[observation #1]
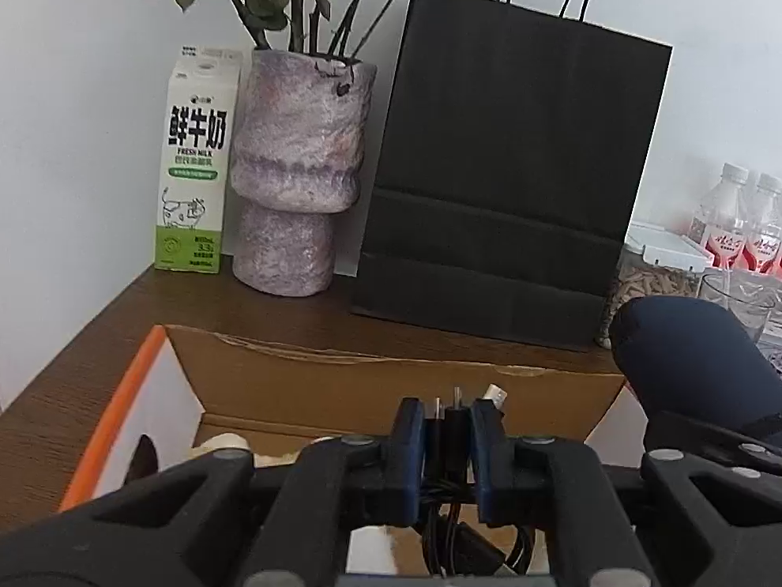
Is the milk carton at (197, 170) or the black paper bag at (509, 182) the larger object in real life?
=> black paper bag
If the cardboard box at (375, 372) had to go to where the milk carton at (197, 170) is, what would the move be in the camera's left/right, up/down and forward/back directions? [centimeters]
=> left 20.6, up 16.6, forward 17.6
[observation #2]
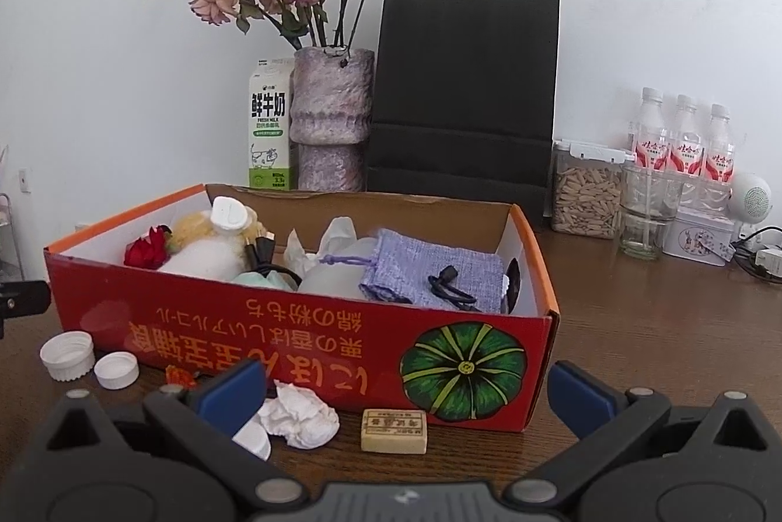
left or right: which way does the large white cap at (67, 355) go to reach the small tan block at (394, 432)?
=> right
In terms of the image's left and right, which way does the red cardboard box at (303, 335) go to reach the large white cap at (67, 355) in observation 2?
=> left
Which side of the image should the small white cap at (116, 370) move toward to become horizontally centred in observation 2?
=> right
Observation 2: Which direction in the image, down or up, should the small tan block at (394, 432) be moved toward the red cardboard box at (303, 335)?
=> up
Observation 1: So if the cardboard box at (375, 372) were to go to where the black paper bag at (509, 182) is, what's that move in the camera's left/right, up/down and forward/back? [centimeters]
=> right 10.6, up 14.9, forward 18.3
